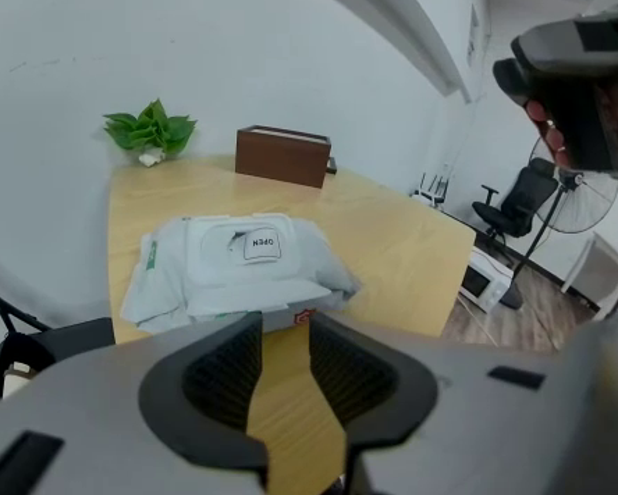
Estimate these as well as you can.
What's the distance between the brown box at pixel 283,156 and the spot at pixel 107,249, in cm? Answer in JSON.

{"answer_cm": 35.5}

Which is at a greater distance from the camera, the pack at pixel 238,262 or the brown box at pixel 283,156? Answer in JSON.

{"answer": "brown box"}

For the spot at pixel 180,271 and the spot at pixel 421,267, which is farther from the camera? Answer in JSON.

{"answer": "spot at pixel 421,267"}

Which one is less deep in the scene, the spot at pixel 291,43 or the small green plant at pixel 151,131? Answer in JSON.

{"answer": "small green plant at pixel 151,131"}

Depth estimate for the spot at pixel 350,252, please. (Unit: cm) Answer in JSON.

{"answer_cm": 28.8}

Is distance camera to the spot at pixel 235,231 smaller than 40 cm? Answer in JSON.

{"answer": true}

